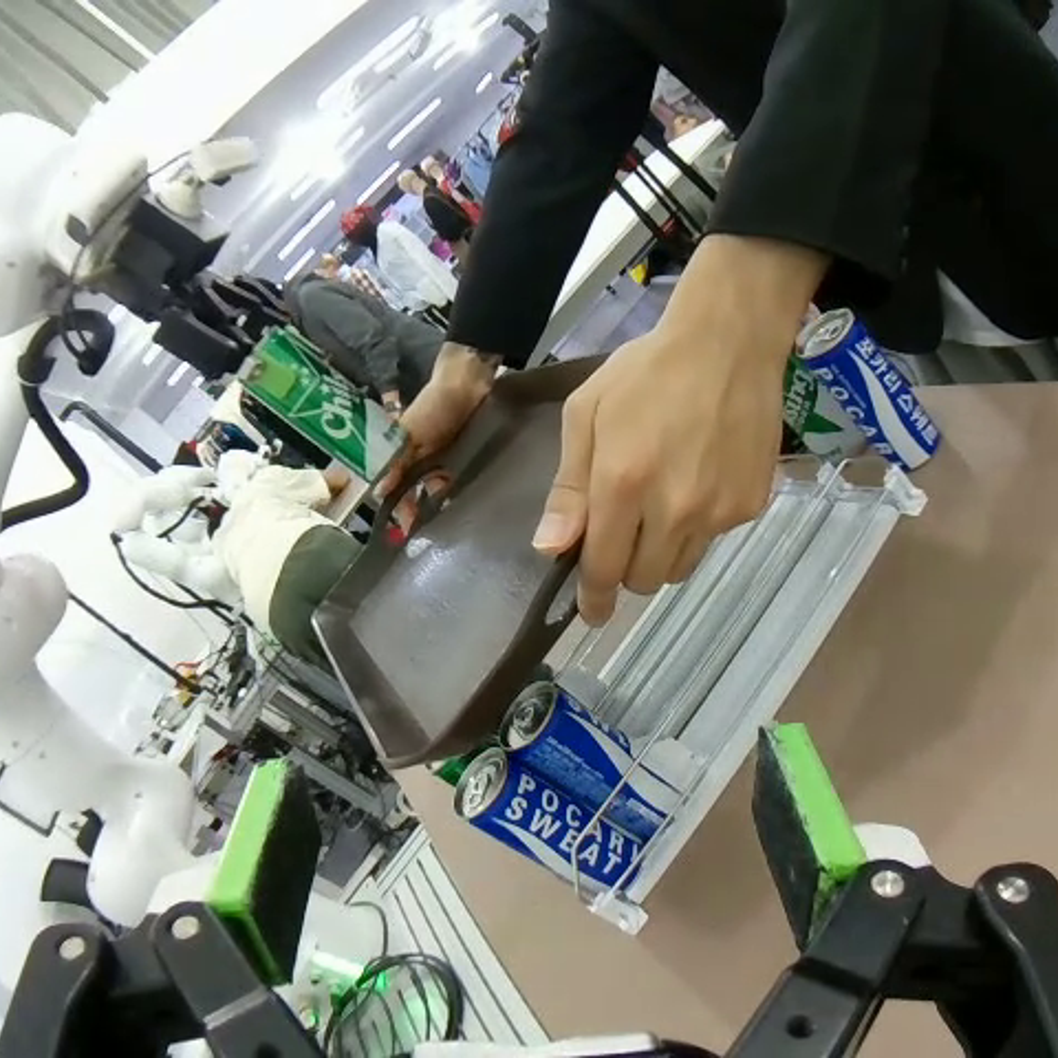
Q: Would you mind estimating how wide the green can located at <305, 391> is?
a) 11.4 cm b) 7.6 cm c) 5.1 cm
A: c)
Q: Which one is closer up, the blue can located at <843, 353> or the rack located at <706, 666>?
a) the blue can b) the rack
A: a)
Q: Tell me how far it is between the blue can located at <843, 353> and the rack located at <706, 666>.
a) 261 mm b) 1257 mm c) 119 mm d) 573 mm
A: a)
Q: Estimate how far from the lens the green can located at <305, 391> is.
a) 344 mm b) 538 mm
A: b)
